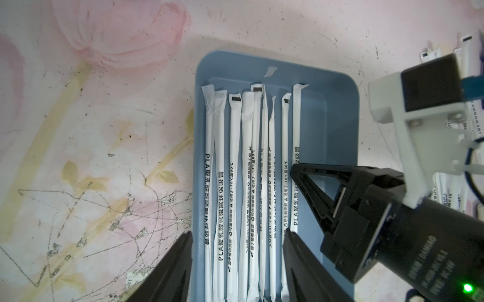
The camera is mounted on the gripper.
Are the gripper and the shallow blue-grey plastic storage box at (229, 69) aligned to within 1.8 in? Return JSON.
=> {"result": false}
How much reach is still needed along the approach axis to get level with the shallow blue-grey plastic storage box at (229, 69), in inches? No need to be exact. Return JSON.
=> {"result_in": 5}
